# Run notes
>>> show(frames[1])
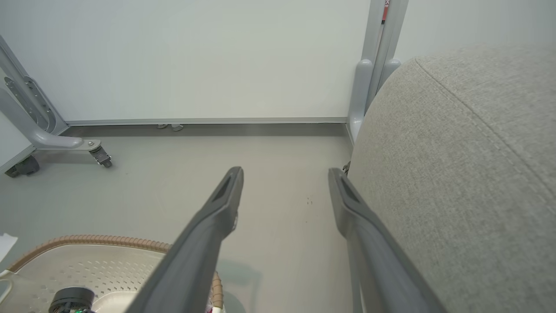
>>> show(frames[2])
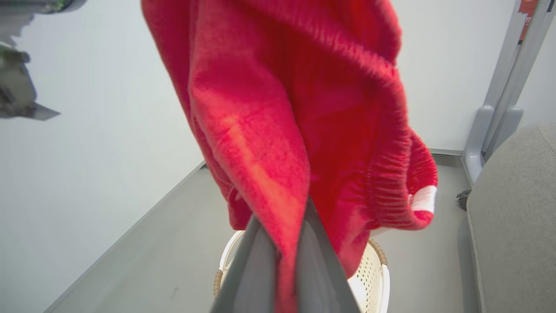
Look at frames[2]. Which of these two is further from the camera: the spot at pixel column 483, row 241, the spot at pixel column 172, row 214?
The spot at pixel column 172, row 214.
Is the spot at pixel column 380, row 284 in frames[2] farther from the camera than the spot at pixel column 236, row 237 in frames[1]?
Nope.
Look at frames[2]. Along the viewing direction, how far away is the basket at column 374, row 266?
Around 39.3 centimetres.
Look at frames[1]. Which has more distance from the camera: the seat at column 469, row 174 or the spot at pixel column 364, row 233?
The seat at column 469, row 174.
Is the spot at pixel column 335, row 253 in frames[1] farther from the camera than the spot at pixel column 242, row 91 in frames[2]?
Yep.
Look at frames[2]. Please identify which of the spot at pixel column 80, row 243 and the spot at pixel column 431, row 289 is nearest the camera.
The spot at pixel column 431, row 289.
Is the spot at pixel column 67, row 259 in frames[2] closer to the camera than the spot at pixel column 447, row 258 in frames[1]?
Nope.
